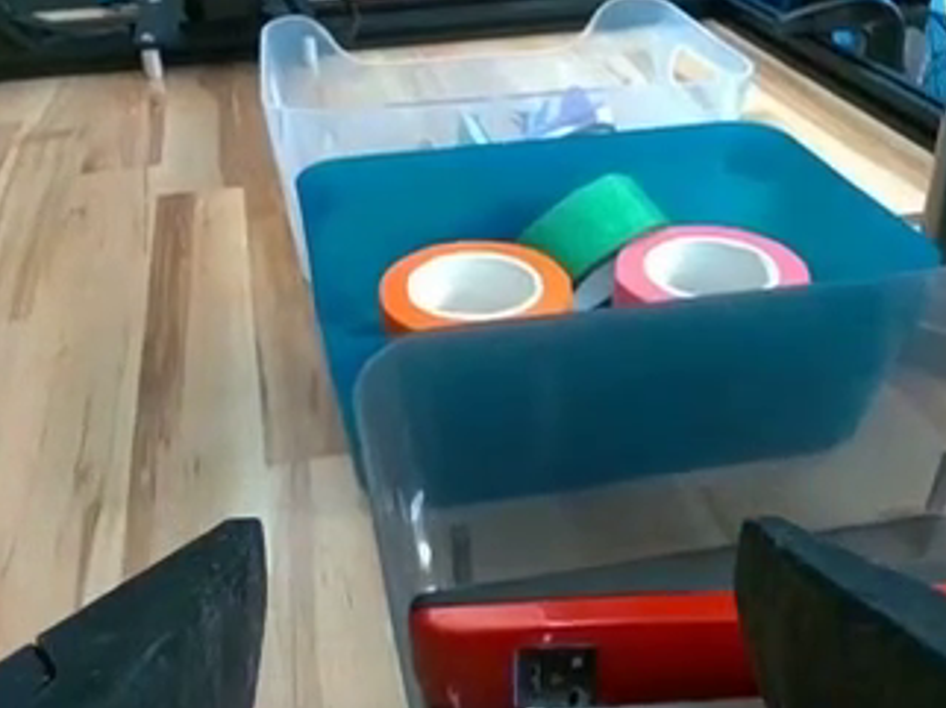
**Question:** Relative to where the hand is now, is the blue bin at [738, 377] left or right?
**Answer:** right

**Question:** The blue bin at [738, 377]: still ahead of the fingertips after they advance 300 millimetres in the direction they face? True or false?
**Answer:** false

